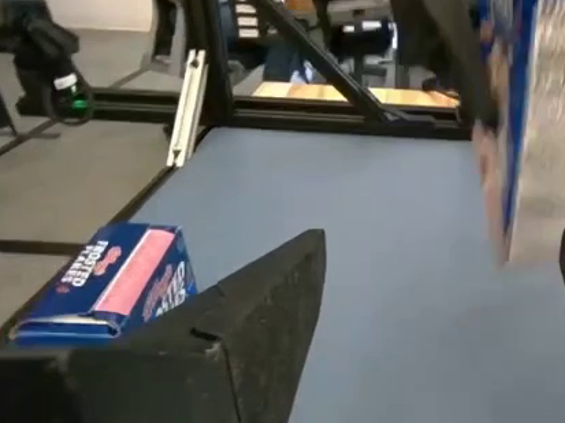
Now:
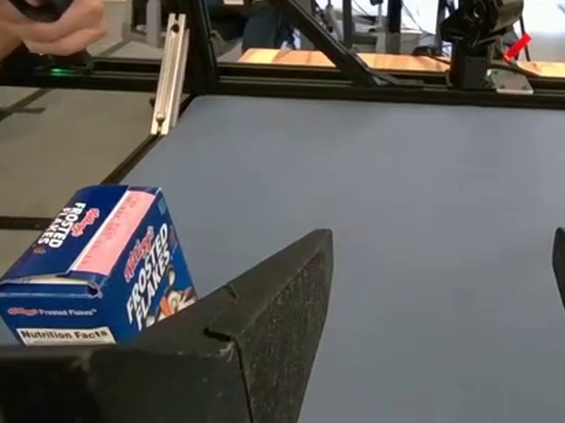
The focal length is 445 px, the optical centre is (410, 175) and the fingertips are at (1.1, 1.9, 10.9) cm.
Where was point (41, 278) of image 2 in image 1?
[64, 317]
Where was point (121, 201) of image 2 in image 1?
[142, 240]
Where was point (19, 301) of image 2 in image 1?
[42, 340]
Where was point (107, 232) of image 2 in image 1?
[128, 271]
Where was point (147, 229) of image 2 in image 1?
[165, 267]
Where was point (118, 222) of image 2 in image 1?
[139, 261]
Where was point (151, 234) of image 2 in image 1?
[169, 273]
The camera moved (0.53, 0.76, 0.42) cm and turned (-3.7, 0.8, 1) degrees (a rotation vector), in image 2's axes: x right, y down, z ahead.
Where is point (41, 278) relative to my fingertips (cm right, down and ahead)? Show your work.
In image 1: (64, 317)
Lens distortion: small
Corrected for the turn = (64, 317) rotated by (3.7, -0.8, -1) degrees = (63, 293)
Disparity in x = 63 - 41 = 22 px
Pixels from centre = 63 - 410 = -347 px
Depth = (focal length * move right - pixels from centre * move ahead) / disparity = (445 * 0.53 - (-347) * 0.42) / 22 = (235.85 - (-145.74)) / 22 = 381.59 / 22 = 17.3 cm
Right of the camera: about -14.5 cm
Down from the camera: about 4.1 cm
Offset = (right, down, depth) - fingertips = (-14.5, 4.1, 17.3) - (1.1, 1.9, 10.9) = (-15.6, 2.2, 6.4) cm
Would the fingertips close on that exact spot? no
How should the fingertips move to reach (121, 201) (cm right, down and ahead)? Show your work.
In image 1: (142, 240)
Lens distortion: small, but the shift is too small to rely on once the turn is undone
Depth by eye: about 21.5 cm
Right of the camera = (x - centre x) * depth / focal length = (121 - 410) * 21.5 / 445 = -14.0 cm
Down from the camera = (y - centre y) * depth / focal length = (201 - 175) * 21.5 / 445 = 1.3 cm
Offset = (right, down, depth) - fingertips = (-14.0, 1.3, 21.5) - (1.1, 1.9, 10.9) = (-15.1, -0.6, 10.6) cm
Would the fingertips close on that exact spot? no
